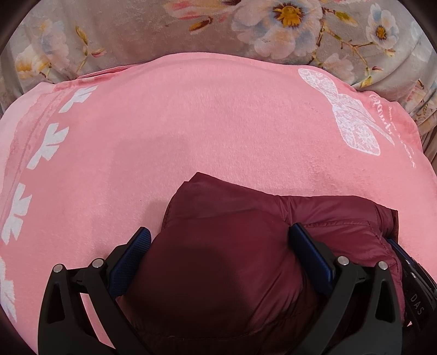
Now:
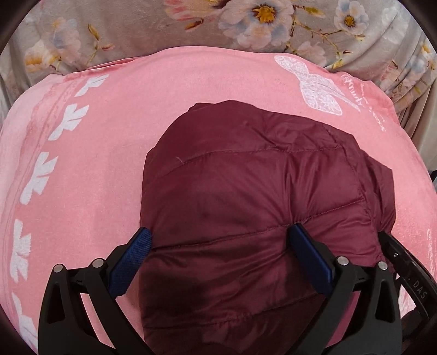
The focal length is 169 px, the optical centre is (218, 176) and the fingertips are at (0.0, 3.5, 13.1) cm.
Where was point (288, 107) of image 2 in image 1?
[324, 148]
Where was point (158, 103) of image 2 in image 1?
[143, 134]
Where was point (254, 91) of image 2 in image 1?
[279, 121]
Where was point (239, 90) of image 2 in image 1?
[259, 118]
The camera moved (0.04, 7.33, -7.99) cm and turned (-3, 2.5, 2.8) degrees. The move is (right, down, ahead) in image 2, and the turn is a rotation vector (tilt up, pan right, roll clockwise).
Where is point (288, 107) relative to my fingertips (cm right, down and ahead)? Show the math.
Same point in image 1: (324, 148)
Lens distortion: too large to triangulate
Depth ≈ 27.0 cm
Right of the camera ≈ 12.9 cm
Down from the camera ≈ -12.7 cm
Offset = (right, down, depth) - fingertips = (12.9, -12.7, 27.0) - (0.0, 3.5, 13.1) = (12.9, -16.2, 13.9) cm
Between the fingers? no
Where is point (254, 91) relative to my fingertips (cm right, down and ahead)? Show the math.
Same point in image 1: (279, 121)
Lens distortion: too large to triangulate
Depth ≈ 28.5 cm
Right of the camera ≈ 6.9 cm
Down from the camera ≈ -16.2 cm
Offset = (right, down, depth) - fingertips = (6.9, -16.2, 28.5) - (0.0, 3.5, 13.1) = (6.9, -19.7, 15.4) cm
Between the fingers? no
